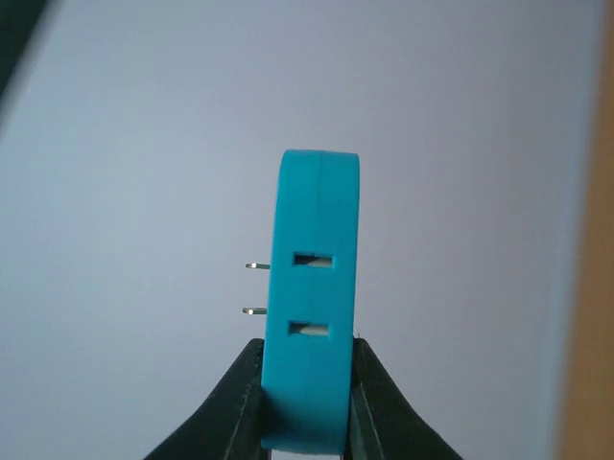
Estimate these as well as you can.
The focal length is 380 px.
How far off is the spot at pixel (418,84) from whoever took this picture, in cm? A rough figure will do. 61
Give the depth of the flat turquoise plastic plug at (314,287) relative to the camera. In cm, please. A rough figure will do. 7
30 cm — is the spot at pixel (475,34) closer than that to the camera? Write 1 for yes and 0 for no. 0
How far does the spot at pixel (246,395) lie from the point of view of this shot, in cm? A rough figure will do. 6
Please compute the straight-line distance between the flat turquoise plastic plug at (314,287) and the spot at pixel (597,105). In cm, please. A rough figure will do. 71
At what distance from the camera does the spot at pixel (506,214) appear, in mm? 556
